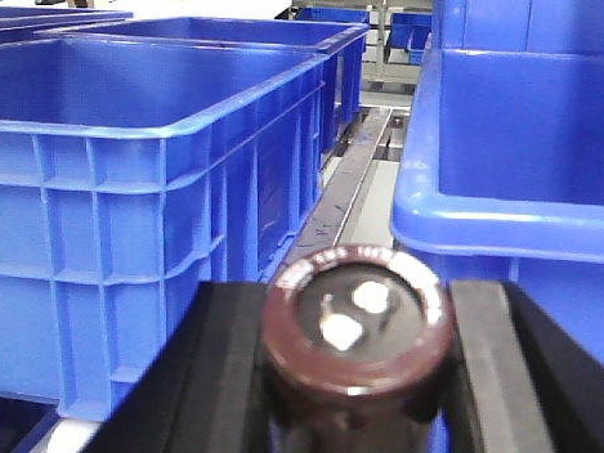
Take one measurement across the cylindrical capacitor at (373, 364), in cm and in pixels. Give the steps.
True span: about 2.4 cm
Opposite edges: (268, 364), (442, 364)
Span in pixels = 442 - 268 = 174 px
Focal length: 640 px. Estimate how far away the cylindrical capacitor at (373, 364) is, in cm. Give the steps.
Depth = focal length * true span / span in pixels = 640 * 2.4 / 174 = 8.8 cm
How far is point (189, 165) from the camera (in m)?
0.332
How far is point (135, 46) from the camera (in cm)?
69.4
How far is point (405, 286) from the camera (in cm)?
10.2
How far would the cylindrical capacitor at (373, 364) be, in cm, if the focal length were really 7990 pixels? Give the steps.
Depth = focal length * true span / span in pixels = 7990 * 2.4 / 174 = 110.2 cm
